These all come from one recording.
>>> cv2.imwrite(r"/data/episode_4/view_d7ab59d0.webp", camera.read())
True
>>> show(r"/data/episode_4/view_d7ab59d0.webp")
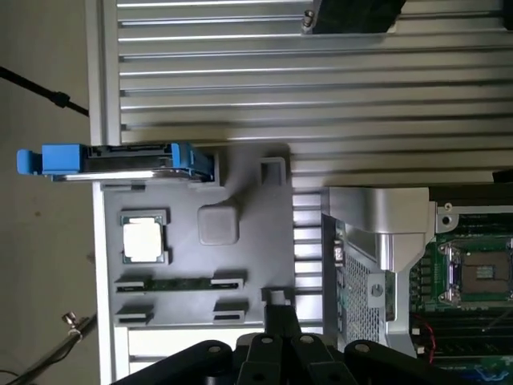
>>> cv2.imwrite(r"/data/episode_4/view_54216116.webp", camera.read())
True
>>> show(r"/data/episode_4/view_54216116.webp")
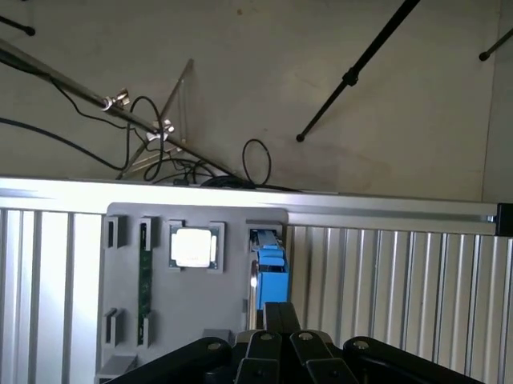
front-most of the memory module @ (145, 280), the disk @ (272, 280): disk
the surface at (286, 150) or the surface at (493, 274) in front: surface at (493, 274)
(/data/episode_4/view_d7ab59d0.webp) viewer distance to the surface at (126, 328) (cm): 37.9
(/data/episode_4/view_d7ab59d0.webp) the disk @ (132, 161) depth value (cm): 21.9
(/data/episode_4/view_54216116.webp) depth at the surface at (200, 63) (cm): 119.5
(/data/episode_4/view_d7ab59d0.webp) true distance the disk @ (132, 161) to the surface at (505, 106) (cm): 41.8
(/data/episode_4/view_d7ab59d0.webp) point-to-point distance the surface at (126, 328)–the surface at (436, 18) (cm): 52.0
